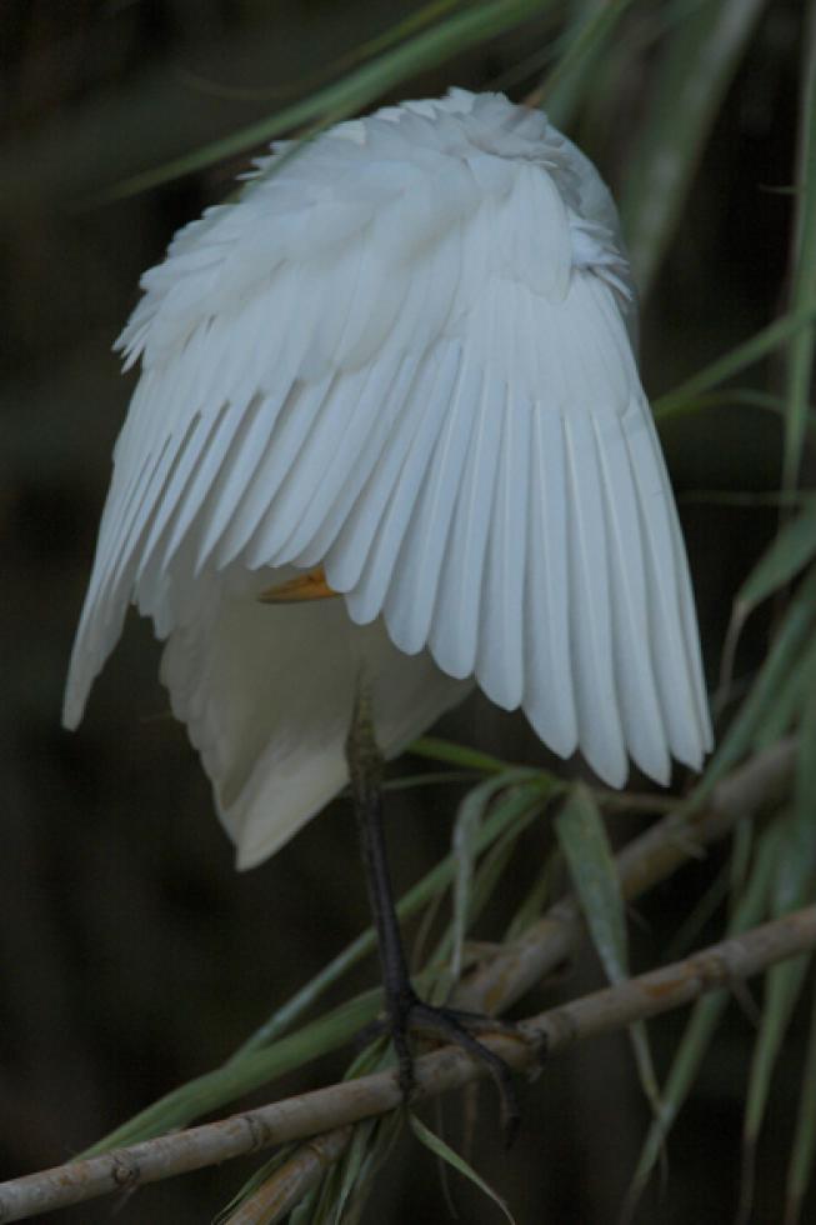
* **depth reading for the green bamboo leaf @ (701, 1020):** 1.102 m
